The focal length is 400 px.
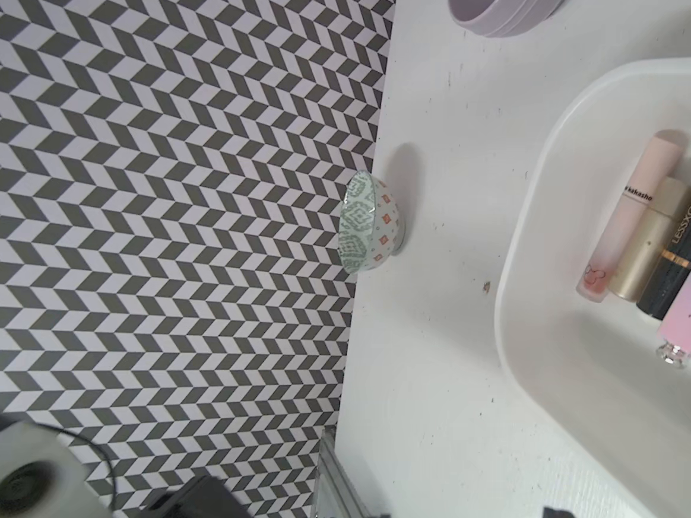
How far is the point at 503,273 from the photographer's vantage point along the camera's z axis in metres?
0.22

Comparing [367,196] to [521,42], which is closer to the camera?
[521,42]

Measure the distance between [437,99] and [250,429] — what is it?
1.764 feet

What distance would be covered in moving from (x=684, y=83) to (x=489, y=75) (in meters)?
0.23

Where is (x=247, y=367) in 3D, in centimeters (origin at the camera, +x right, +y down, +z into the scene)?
(-14.1, 16.0, 65.2)

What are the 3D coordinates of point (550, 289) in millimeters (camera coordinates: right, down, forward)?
(132, 18, 233)

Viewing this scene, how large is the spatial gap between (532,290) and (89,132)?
53.9cm

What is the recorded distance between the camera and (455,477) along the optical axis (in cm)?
33.3

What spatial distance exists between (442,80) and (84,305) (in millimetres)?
504

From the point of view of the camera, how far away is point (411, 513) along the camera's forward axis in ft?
1.29

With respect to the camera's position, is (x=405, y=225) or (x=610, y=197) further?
(x=405, y=225)

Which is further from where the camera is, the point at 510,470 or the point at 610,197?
the point at 510,470

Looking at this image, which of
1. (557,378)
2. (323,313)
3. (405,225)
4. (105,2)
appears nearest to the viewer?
(557,378)

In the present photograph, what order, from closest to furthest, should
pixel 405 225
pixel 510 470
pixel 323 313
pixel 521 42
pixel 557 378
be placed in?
pixel 557 378, pixel 510 470, pixel 521 42, pixel 405 225, pixel 323 313

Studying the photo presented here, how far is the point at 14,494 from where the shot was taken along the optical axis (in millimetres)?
191

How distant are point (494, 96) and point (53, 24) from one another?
48.1cm

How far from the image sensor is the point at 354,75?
0.64m

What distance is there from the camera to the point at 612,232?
205 millimetres

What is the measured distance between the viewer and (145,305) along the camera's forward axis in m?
0.60

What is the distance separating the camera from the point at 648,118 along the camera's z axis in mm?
187

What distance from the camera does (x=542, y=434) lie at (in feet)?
0.81

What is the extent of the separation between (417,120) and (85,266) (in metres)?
0.44

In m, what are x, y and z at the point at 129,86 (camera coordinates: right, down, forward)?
(-0.241, -0.185, 0.564)
